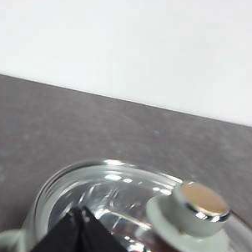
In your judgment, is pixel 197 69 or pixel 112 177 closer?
pixel 112 177

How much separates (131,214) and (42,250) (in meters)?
0.32

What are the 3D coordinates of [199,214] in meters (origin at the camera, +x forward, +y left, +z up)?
(0.282, -0.053, -0.064)

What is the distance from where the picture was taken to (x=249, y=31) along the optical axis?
0.93 metres

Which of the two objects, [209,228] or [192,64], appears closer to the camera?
[209,228]

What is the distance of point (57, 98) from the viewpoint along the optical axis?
30.99 inches

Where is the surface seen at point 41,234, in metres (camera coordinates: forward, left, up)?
(0.281, 0.064, -0.083)

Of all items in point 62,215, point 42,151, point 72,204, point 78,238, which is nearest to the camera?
point 78,238

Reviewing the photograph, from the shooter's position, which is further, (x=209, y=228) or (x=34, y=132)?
(x=34, y=132)

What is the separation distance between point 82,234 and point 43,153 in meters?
0.51

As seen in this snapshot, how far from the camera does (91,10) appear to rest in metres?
0.77

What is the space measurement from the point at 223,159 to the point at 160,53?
0.908ft

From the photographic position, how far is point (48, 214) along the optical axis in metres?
0.31

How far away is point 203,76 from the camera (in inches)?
38.02

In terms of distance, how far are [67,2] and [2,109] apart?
0.25 meters

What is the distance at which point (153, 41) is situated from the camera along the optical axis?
2.835 feet

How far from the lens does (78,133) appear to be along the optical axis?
69.8cm

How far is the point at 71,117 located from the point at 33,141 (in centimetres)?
13.9

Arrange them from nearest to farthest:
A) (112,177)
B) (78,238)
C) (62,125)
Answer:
(78,238)
(112,177)
(62,125)

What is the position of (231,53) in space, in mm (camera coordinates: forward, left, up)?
(950, -247, 172)

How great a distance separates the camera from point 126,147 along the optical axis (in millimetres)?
729

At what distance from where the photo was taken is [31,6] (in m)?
0.72

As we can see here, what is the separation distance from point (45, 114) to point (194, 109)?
45.1 cm
